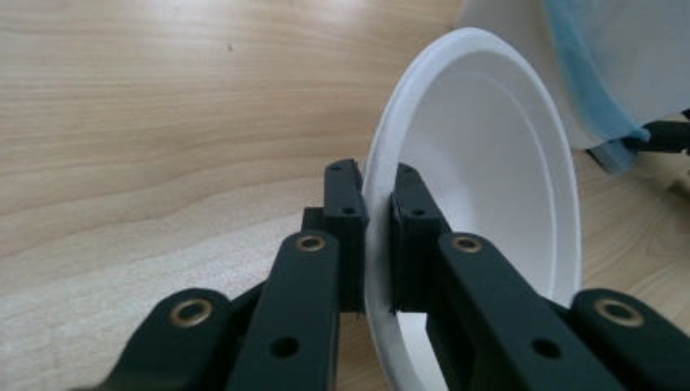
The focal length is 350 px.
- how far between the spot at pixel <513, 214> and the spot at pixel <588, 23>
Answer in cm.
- 14.4 centimeters.
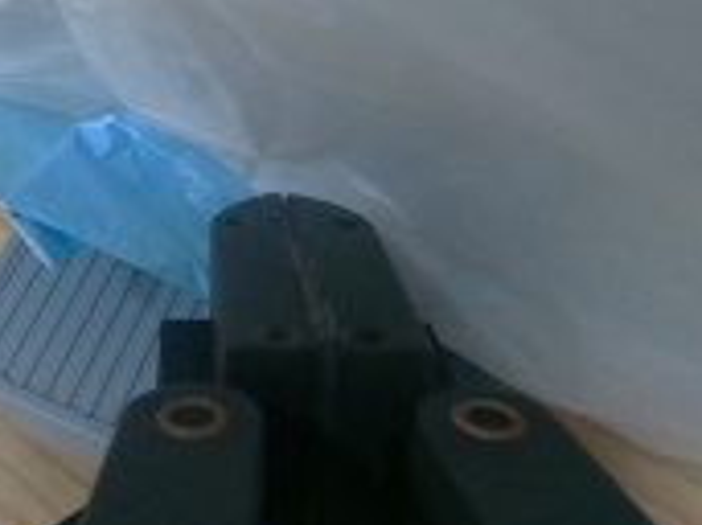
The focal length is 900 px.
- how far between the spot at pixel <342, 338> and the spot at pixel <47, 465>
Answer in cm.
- 6.7 centimeters.
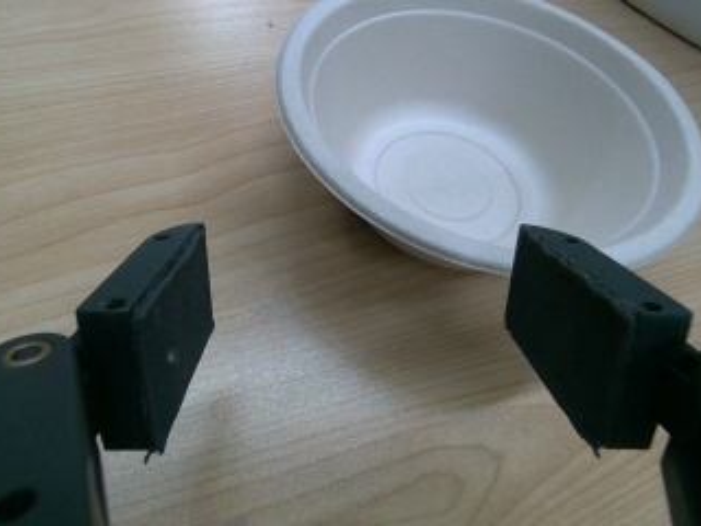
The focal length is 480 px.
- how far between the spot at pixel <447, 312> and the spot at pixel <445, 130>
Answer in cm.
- 8.5 centimeters.
